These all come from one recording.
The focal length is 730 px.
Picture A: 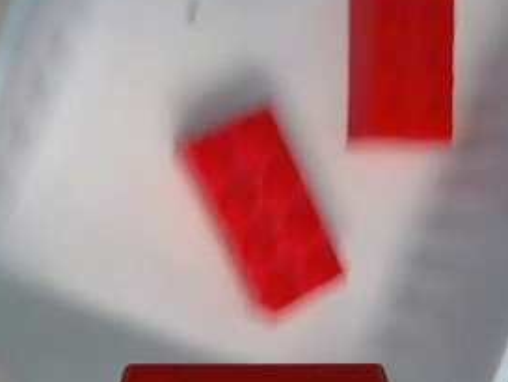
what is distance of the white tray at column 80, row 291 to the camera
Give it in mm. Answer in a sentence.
I'd estimate 232mm.
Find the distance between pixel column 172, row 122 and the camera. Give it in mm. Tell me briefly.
Roughly 242mm from the viewpoint.
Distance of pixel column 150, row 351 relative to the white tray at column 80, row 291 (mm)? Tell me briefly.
31mm or so.
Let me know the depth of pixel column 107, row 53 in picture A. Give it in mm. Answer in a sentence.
I'd say 235mm.
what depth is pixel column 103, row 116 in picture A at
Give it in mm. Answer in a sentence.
The camera is 235mm from pixel column 103, row 116 in picture A.
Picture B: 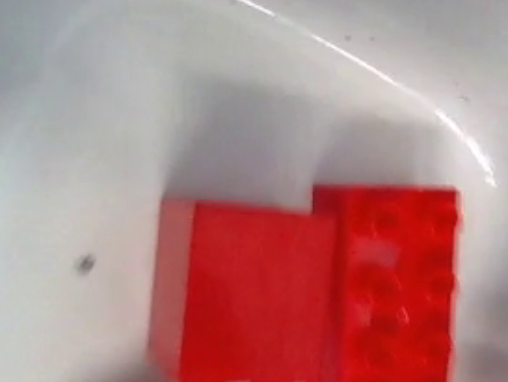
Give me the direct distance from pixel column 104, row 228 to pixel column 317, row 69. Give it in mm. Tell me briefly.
65mm
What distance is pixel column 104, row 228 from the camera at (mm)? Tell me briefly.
Looks like 168mm.
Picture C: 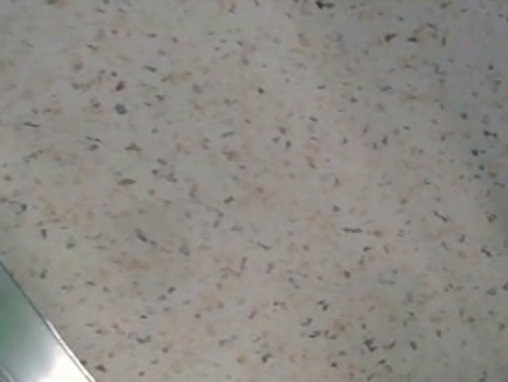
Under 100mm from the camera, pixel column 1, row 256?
no
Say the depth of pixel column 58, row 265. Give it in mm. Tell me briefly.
About 232mm from the camera.
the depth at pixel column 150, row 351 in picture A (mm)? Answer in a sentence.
I'd estimate 239mm.
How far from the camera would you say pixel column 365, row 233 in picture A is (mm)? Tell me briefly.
About 263mm.
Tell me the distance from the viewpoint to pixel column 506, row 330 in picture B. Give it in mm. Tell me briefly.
Somewhere near 192mm.
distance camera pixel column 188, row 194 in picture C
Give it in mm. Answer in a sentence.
It's roughly 241mm from the lens.
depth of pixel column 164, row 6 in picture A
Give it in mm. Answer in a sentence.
I'd say 241mm.
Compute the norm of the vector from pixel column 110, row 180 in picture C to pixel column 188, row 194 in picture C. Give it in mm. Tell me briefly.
Roughly 26mm.
